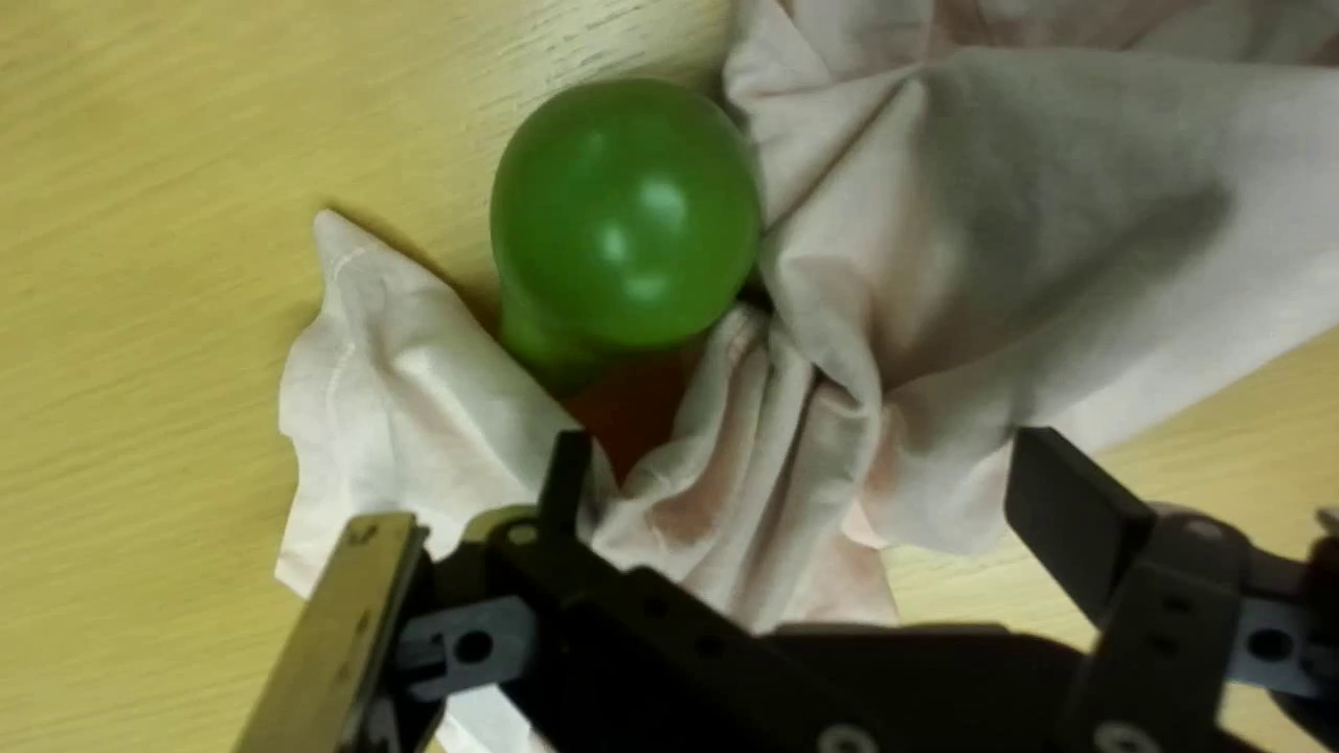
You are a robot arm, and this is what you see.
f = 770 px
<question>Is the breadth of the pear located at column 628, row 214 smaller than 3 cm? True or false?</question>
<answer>false</answer>
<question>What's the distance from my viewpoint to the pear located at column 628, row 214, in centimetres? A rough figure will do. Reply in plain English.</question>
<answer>The estimated depth of the pear located at column 628, row 214 from the camera is 16 cm.</answer>
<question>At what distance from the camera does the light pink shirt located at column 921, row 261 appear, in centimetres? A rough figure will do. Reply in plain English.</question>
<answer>The distance between the camera and the light pink shirt located at column 921, row 261 comes out to 19 cm.</answer>
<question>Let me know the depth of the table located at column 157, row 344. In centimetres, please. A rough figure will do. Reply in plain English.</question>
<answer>The table located at column 157, row 344 is at a depth of 26 cm.</answer>
